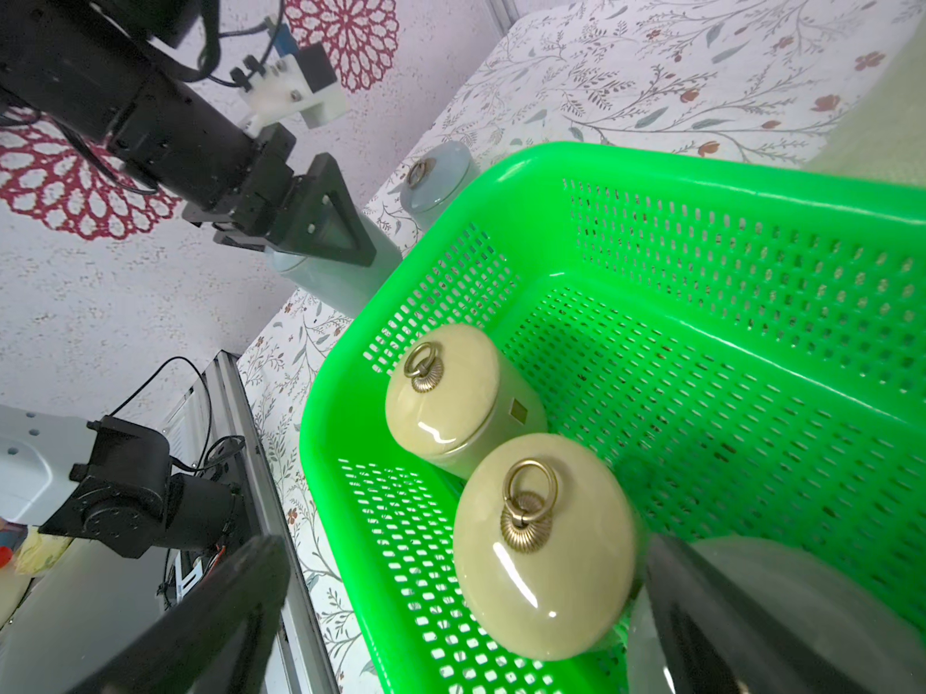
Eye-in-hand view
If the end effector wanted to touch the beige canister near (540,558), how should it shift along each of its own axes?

right: 2.8 cm, down: 5.1 cm and forward: 3.8 cm

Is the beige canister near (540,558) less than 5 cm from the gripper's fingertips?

no

